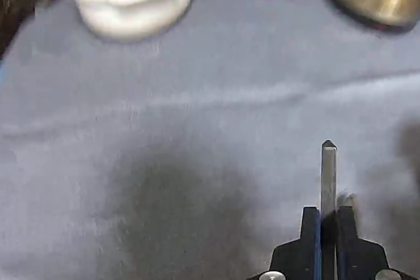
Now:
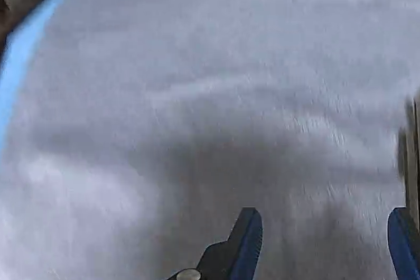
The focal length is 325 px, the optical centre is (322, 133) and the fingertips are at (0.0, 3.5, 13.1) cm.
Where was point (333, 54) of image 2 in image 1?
[251, 167]
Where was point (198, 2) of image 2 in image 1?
[122, 109]
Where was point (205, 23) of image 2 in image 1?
[131, 137]
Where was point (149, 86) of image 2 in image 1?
[89, 213]
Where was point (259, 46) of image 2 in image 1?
[182, 165]
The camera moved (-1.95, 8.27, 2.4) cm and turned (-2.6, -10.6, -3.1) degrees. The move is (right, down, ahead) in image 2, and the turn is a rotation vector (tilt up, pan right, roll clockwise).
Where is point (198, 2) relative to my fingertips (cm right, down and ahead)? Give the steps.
Same point in image 1: (122, 109)
Lens distortion: too large to triangulate
Depth ≈ 28.4 cm
Right of the camera ≈ -12.1 cm
Down from the camera ≈ -12.9 cm
From the fingertips = (right, down, depth) - fingertips = (-12.1, -12.9, 28.4) - (0.0, 3.5, 13.1) = (-12.1, -16.4, 15.3) cm
Is that point where the fingertips would close? no
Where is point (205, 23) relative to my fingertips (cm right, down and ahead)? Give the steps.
Same point in image 1: (131, 137)
Lens distortion: too large to triangulate
Depth ≈ 26.8 cm
Right of the camera ≈ -10.5 cm
Down from the camera ≈ -9.9 cm
From the fingertips = (right, down, depth) - fingertips = (-10.5, -9.9, 26.8) - (0.0, 3.5, 13.1) = (-10.5, -13.4, 13.7) cm
Is that point where the fingertips would close? no
